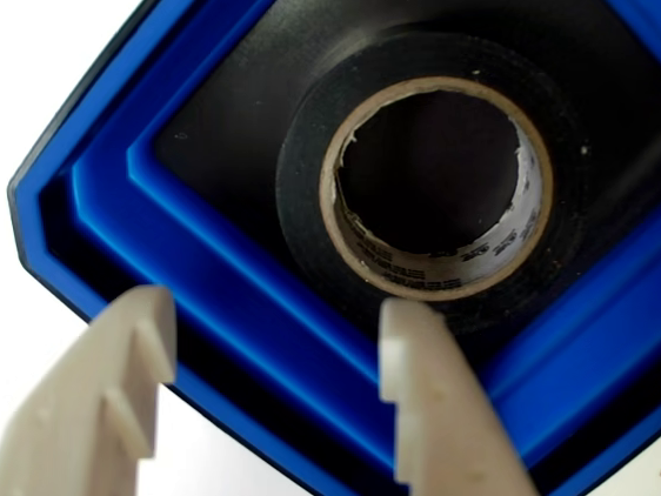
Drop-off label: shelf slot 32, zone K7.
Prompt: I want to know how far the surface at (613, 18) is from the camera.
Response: Roughly 108 millimeters.

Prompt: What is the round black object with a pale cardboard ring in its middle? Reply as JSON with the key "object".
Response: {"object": "roll of tape"}

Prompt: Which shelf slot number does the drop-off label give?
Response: The label gives shelf slot 32.

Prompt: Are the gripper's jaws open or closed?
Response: The gripper's jaws are open.

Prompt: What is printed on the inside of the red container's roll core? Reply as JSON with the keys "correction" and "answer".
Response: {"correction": "The container is blue, not red.", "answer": "There is small dark printing on the inside of the core."}

